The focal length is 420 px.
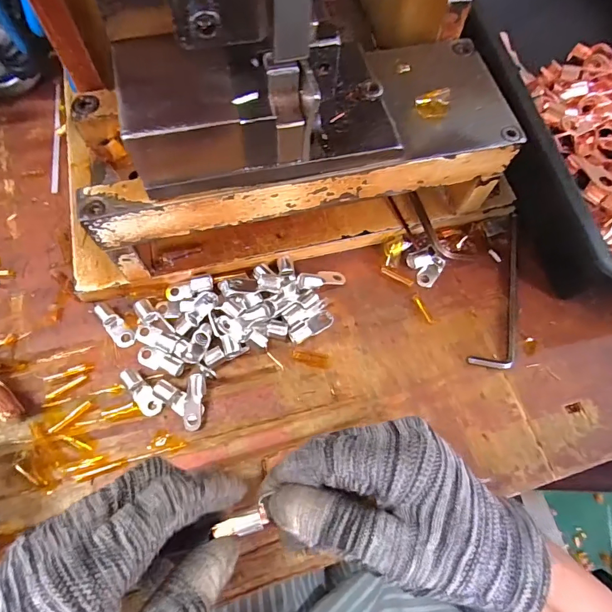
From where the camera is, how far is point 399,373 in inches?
10.46

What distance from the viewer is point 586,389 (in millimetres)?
267

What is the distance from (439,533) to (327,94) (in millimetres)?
218

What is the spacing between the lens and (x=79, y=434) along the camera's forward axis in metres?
0.244

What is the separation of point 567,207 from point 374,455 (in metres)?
0.188

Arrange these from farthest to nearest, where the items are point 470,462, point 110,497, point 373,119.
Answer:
point 470,462 > point 373,119 > point 110,497

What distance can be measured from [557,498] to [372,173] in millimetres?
972

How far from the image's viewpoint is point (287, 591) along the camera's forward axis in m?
0.316

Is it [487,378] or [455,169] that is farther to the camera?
[487,378]

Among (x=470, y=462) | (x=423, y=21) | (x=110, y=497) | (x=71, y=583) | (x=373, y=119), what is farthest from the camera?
(x=423, y=21)

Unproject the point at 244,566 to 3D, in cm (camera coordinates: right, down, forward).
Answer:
(-3.3, 13.8, 22.2)

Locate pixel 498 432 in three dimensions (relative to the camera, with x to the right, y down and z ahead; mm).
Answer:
(116, 76, 252)

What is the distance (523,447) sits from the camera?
0.823ft

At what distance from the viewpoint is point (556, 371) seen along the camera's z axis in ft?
0.889

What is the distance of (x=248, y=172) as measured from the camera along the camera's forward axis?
0.674 feet

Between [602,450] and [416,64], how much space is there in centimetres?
25.7

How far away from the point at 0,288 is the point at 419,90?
0.290 metres

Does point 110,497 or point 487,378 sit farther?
point 487,378

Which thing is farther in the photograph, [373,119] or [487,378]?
[487,378]

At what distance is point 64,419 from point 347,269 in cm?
20.0

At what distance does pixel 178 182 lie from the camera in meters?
0.201

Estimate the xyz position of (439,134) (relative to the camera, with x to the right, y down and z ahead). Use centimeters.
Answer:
(7.4, -9.6, 23.4)

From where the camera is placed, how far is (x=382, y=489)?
0.177 meters
